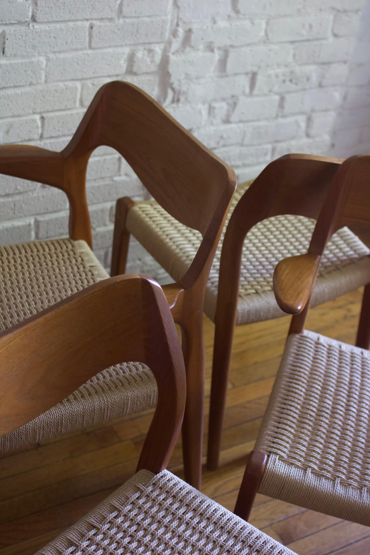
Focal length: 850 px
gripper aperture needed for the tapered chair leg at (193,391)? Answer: 0.1 ft
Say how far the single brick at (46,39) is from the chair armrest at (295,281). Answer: 2.9 ft
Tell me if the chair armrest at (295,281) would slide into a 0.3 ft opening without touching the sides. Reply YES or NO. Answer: YES
